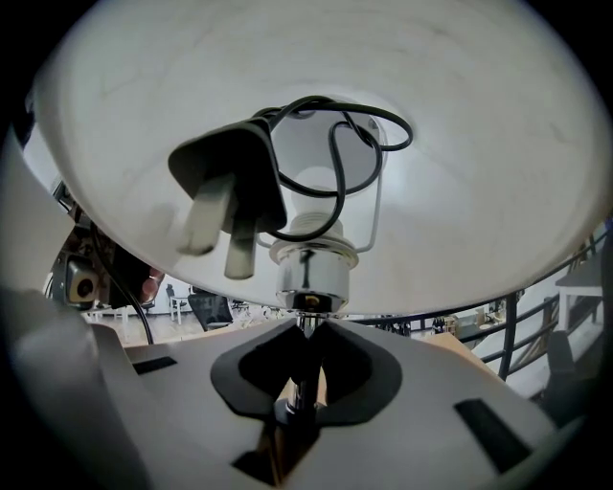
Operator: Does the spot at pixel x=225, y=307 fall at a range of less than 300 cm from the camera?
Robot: Yes.
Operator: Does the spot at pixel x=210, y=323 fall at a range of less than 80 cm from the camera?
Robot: No.
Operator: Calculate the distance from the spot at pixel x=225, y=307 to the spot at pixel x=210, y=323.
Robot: 0.376 m.
